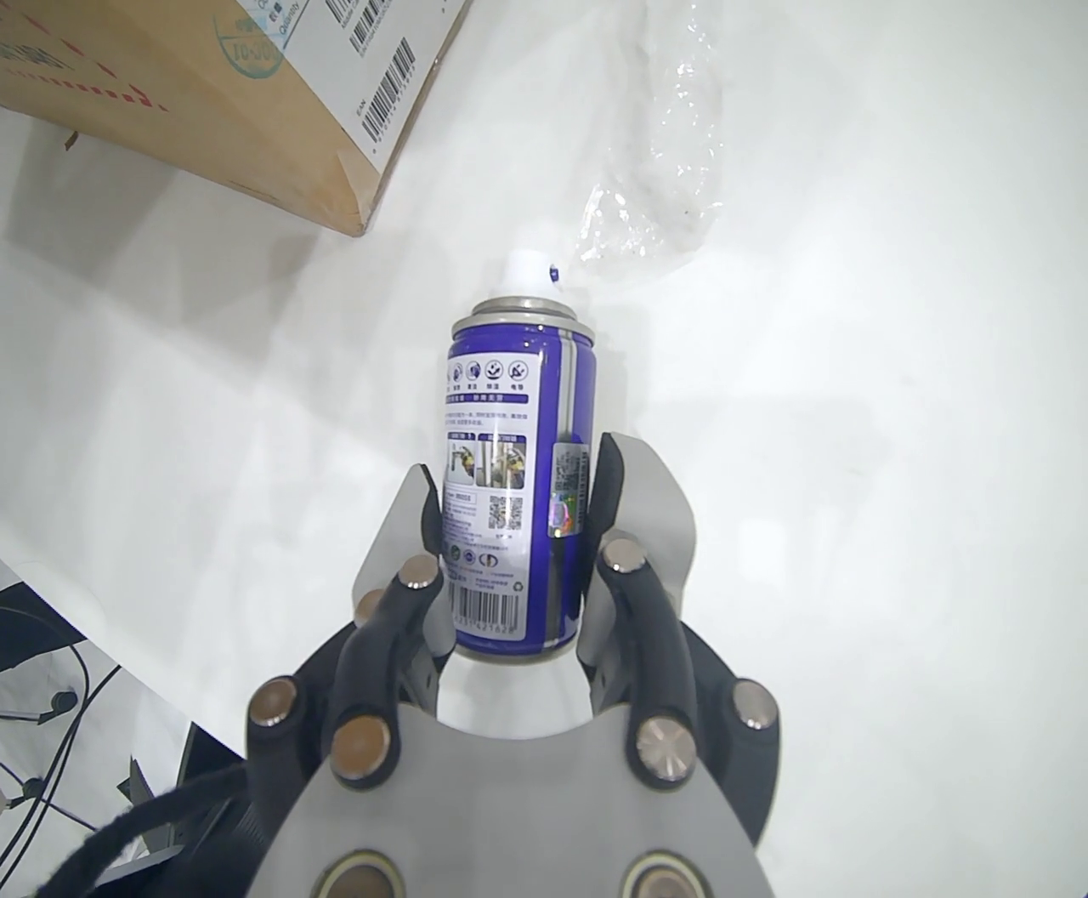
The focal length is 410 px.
Q: Is the strip of image to the left of the box near column 292, row 104 narrower than the strip to its right? Format: JSON
A: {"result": "yes"}
Q: If the goal is to get the box near column 292, row 104 farther from the photo's vertical midline, should I tap its right or left side? Format: JSON
A: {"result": "right"}
